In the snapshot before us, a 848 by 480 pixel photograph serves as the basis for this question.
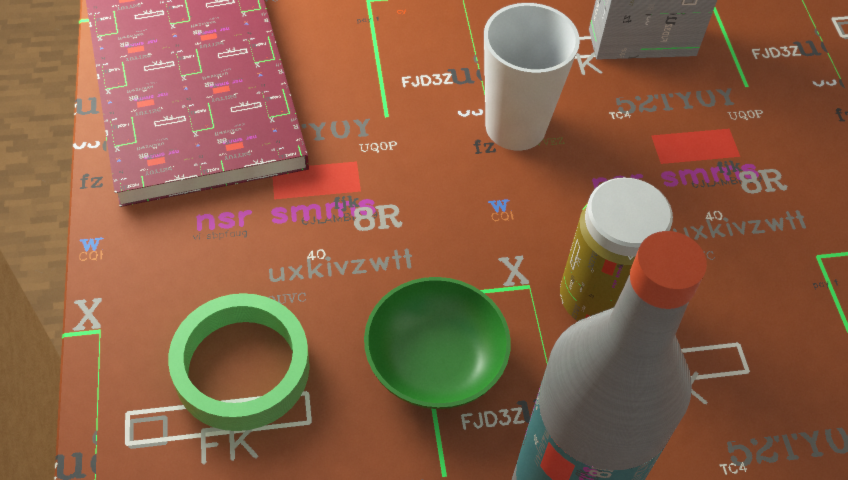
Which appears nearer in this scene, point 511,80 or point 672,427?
point 672,427

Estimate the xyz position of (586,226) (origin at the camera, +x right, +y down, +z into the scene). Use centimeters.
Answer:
(11.0, -0.9, 70.1)

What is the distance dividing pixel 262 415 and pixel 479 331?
0.168 meters

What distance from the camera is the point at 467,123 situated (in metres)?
0.877

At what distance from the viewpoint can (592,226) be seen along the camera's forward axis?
2.249 feet

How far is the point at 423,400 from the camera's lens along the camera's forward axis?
0.721 m

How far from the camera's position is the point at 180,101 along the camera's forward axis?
85.2 centimetres

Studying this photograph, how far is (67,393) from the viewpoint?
2.382 ft

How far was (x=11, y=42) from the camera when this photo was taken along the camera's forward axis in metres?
2.174

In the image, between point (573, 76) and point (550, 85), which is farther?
point (573, 76)

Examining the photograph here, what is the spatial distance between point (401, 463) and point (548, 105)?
30.3cm

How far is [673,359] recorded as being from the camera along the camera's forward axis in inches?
19.84

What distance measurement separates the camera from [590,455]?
0.543 meters

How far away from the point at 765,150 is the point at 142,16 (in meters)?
0.551

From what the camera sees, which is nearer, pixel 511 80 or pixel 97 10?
pixel 511 80

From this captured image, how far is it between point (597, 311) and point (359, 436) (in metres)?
0.192

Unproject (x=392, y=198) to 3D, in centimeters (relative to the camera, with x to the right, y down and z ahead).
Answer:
(-2.5, -3.3, 83.1)
